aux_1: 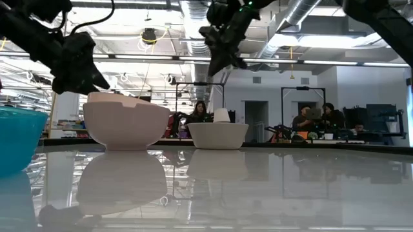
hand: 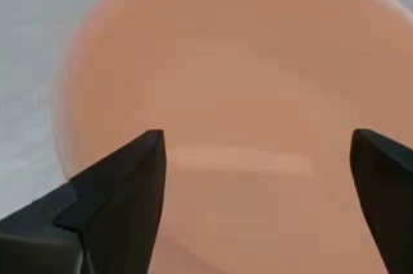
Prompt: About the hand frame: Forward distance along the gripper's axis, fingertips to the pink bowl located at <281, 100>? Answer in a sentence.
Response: Along the gripper's pointing direction, the pink bowl located at <281, 100> lies ahead of the fingertips by 12 cm.

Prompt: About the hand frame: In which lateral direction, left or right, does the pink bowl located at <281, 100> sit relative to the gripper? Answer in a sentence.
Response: Measured against the claw, the pink bowl located at <281, 100> lies right.

